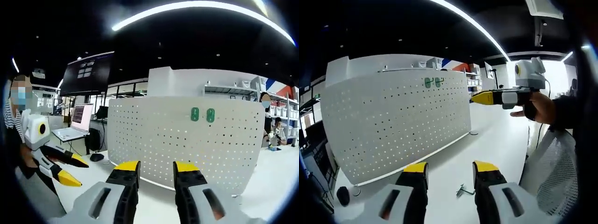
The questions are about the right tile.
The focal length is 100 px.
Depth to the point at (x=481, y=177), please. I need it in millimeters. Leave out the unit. 76
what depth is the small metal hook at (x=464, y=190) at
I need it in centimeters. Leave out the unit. 21.0
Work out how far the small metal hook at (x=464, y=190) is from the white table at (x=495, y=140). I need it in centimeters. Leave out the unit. 33.0
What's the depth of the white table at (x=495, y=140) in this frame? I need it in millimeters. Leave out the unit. 464
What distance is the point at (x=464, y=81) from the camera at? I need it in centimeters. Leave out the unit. 54.5
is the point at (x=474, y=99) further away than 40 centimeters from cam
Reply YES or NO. NO.
